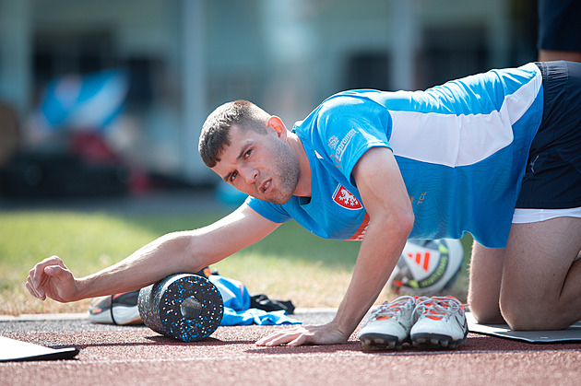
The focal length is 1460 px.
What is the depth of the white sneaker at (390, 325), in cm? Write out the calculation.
Opposite edges: (363, 346), (416, 299)
Physical span across the view ~ 29.3 cm
Span in the image = sqrt((416 - 363)**2 + (346 - 299)**2) = 71 px
Distance from the camera = focal length * physical span / span in the image = 1460 * 29.3 / 71 = 602.5 cm
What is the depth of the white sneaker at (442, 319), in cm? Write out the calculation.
Opposite edges: (410, 329), (468, 329)
Physical span across the view ~ 23.5 cm
Span in the image = 468 - 410 = 58 px
Distance from the camera = focal length * physical span / span in the image = 1460 * 23.5 / 58 = 591.6 cm
